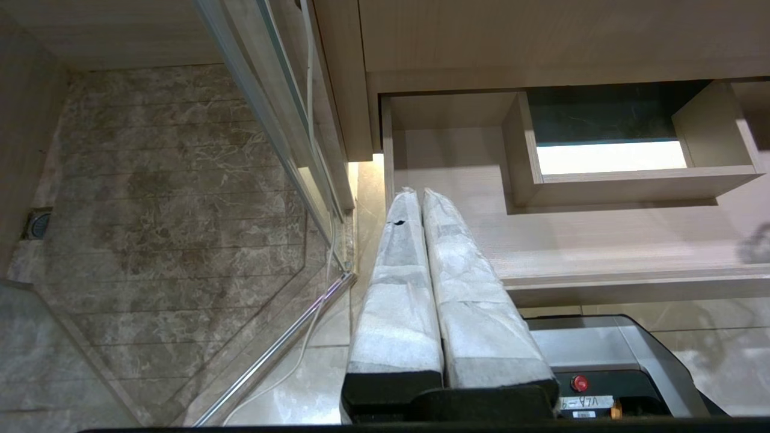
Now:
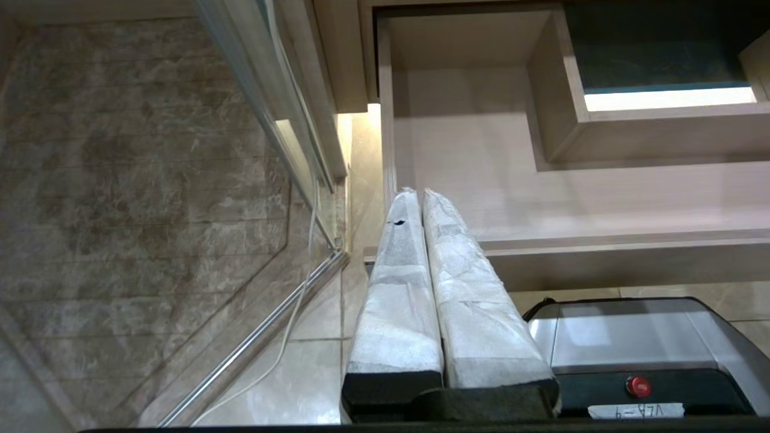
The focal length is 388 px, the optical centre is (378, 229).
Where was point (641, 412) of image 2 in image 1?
[581, 403]
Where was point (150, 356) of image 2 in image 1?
[192, 359]
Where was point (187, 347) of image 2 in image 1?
[223, 353]
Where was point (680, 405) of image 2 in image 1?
[610, 397]
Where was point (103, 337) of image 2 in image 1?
[153, 344]
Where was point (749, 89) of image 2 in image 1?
[678, 144]
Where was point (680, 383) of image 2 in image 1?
[611, 380]
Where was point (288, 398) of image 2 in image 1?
[307, 394]
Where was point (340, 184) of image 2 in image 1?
[349, 215]
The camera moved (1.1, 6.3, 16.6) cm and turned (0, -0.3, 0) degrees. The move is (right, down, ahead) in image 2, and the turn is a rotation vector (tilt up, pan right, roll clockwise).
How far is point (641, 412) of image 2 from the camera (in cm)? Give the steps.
Same point in image 1: (581, 403)
Lens distortion: small
Corrected for the turn = (581, 403) rotated by (0, 0.3, 0) degrees = (584, 403)
Disparity in x = 584 - 641 = -57 px
Pixels from centre = 584 - 378 = 206 px
Depth = (focal length × move right - pixels from centre × move ahead) / disparity = (388 × 1.1 - 206 × 16.6) / (-57) = (426.8 - 3419.6) / (-57) = -2992.8 / (-57) = 52.5 cm
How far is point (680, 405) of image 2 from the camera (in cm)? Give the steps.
Same point in image 1: (610, 397)
Lens distortion: small
Corrected for the turn = (610, 397) rotated by (0, 0.3, 0) degrees = (613, 398)
Disparity in x = 613 - 680 = -67 px
Pixels from centre = 613 - 378 = 235 px
Depth = (focal length × move right - pixels from centre × move ahead) / disparity = (388 × 1.1 - 235 × 16.6) / (-67) = (426.8 - 3901) / (-67) = -3474.2 / (-67) = 51.9 cm
